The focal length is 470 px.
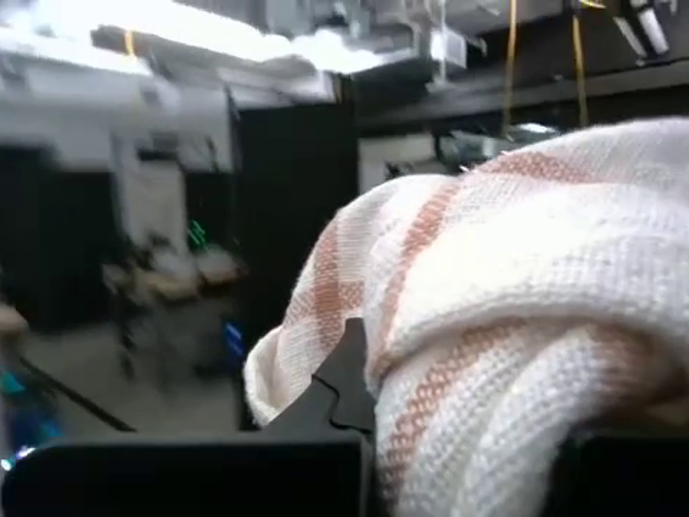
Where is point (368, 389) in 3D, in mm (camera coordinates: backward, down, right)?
(-70, 20, 4)

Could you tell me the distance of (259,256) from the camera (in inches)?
74.51

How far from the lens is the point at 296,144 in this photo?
184.0 centimetres

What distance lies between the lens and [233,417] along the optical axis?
3.077 meters

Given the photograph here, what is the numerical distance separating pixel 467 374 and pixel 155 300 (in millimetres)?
3643

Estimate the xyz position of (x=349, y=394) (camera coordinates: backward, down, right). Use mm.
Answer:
(-68, 20, 1)

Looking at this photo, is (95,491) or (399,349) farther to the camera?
(399,349)

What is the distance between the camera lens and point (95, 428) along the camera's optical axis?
9.603ft

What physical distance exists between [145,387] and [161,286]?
845 mm

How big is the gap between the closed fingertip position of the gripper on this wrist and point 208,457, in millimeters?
77

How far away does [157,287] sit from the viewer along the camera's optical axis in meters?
3.320

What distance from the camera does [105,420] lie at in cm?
304.2

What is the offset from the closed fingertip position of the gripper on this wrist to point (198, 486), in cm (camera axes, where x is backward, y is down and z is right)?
(7.4, -0.2, -2.1)

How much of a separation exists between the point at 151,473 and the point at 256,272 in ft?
6.241

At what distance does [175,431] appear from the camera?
2.917m

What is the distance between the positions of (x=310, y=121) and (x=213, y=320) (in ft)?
7.353

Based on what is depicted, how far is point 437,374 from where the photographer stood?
6.4 centimetres

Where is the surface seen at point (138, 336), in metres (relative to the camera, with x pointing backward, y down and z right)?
(-3.660, 0.622, -1.638)

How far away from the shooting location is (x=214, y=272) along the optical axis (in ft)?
11.430

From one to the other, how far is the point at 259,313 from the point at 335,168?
0.674 meters

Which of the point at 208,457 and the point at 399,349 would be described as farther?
the point at 399,349

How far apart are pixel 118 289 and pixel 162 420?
3.510ft

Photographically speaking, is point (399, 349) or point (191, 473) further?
point (399, 349)
